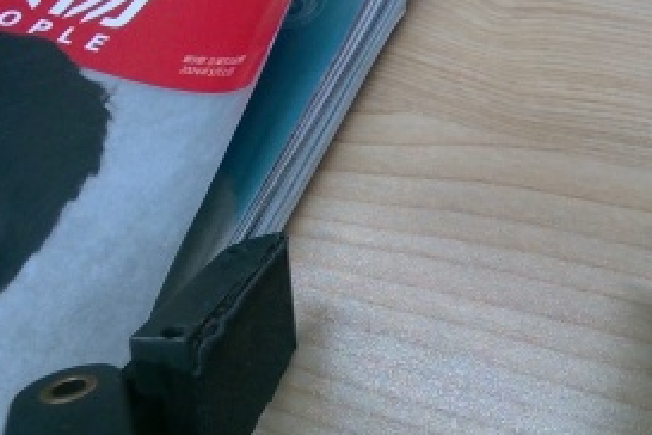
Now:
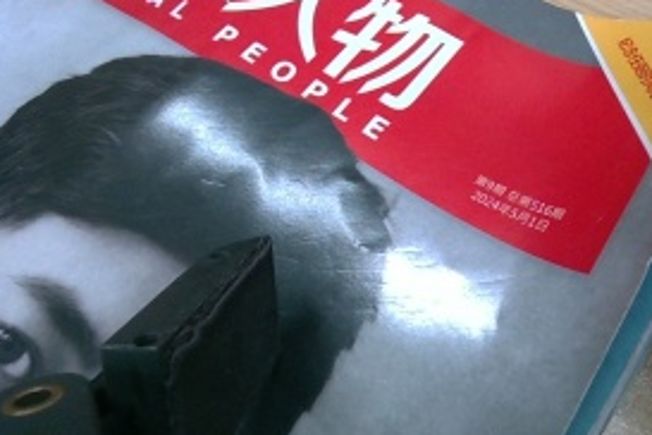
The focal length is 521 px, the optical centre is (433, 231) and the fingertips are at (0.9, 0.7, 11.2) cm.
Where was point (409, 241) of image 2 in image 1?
[126, 113]
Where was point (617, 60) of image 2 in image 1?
out of view
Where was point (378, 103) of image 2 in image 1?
[99, 26]
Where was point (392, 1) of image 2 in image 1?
out of view
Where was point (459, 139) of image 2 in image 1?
[169, 36]
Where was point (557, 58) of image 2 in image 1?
out of view
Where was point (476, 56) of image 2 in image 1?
out of view
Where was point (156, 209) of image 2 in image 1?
out of view
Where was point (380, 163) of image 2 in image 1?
[101, 66]
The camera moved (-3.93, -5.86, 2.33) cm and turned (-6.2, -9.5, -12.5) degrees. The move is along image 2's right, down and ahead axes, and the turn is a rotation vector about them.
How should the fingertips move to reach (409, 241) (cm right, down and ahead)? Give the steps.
Match in image 1: (126, 113)
Lens distortion: small
Without the rotation = (126, 113) rotated by (6.2, 9.5, 12.5) degrees = (260, 11)
Shift in y = 11 - 241 = -230 px
Pixels from centre = 11 - 231 = -220 px
Depth = (focal length * move down - pixels from centre * move ahead) / shift = (521 * (-5.86) - (-220) * 2.33) / (-230) = (-3053.06 - (-512.6)) / (-230) = -2540.46 / (-230) = 11.0 cm
Right of the camera = (x - centre x) * depth / focal length = (409 - 433) * 11.0 / 521 = -0.5 cm
Down from the camera = (y - centre y) * depth / focal length = (241 - 231) * 11.0 / 521 = 0.2 cm
From the fingertips = (right, down, depth) - fingertips = (-0.5, 0.2, 11.0) - (0.9, 0.7, 11.2) = (-1.4, -0.5, -0.2) cm
Between the fingers? yes
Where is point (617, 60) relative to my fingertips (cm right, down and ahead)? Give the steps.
Match in image 1: out of view, so can't triangulate
Estimated depth ≈ 12.6 cm
Right of the camera = (x - centre x) * depth / focal length = (617 - 433) * 12.6 / 521 = 4.4 cm
Down from the camera = (y - centre y) * depth / focal length = (60 - 231) * 12.6 / 521 = -4.1 cm
From the fingertips = (right, down, depth) - fingertips = (4.4, -4.1, 12.6) - (0.9, 0.7, 11.2) = (3.5, -4.8, 1.4) cm
Between the fingers? no
